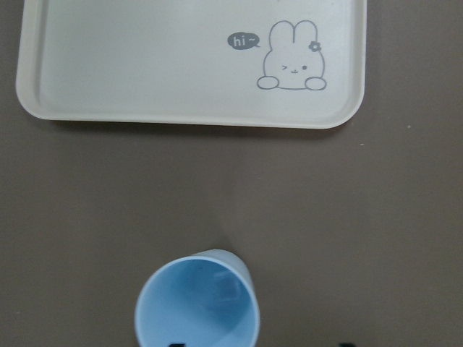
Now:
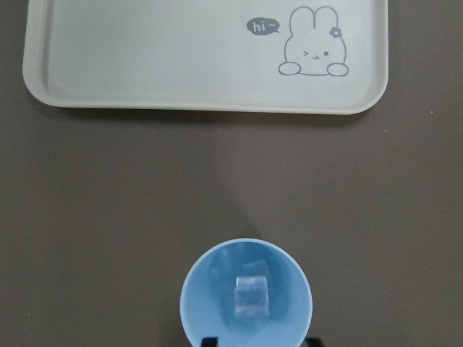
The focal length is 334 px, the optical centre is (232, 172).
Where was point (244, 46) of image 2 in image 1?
[224, 61]
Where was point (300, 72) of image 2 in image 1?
[278, 86]
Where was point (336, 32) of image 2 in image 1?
[315, 46]
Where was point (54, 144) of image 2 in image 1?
[45, 154]
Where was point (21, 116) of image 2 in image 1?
[15, 128]
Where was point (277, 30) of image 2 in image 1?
[257, 45]
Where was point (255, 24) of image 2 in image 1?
[236, 39]
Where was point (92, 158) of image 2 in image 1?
[80, 168]
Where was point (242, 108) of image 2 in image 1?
[220, 121]
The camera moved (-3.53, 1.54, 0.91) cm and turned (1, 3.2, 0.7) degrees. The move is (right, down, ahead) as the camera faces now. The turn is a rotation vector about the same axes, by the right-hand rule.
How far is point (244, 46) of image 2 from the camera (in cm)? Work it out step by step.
Same point in image 1: (224, 61)
Lens distortion: small
With the camera's turn undone = (224, 61) rotated by (-1, -3.2, -0.7) degrees = (204, 67)
Disparity in x = 204 − 244 = -40 px
Pixels from centre = 204 − 232 = -28 px
Depth = (focal length × move right − pixels from centre × move ahead) / disparity = (334 × (-3.53) − (-28) × 0.91) / (-40) = (-1179.02 − (-25.48)) / (-40) = -1153.54 / (-40) = 28.8 cm
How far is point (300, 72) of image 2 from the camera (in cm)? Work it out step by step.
Same point in image 1: (278, 86)
Lens distortion: small
With the camera's turn undone = (278, 86) rotated by (-1, -3.2, -0.7) degrees = (258, 92)
Disparity in x = 258 − 300 = -42 px
Pixels from centre = 258 − 232 = 26 px
Depth = (focal length × move right − pixels from centre × move ahead) / disparity = (334 × (-3.53) − 26 × 0.91) / (-42) = (-1179.02 − 23.66) / (-42) = -1202.68 / (-42) = 28.6 cm
